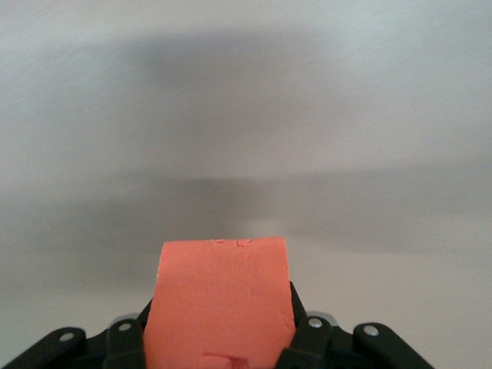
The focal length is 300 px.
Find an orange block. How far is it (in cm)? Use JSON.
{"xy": [221, 314], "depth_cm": 11.3}
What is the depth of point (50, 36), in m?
0.21
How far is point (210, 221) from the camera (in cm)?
26.7
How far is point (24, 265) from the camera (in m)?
0.32
